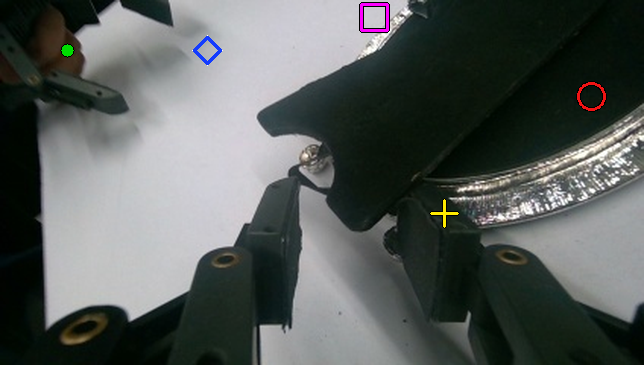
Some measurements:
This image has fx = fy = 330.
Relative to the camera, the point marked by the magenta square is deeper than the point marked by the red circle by 0.08 m.
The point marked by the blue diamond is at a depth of 0.25 m.
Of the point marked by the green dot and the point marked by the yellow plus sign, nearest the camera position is the point marked by the yellow plus sign.
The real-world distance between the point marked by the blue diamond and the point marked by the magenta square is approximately 0.13 m.
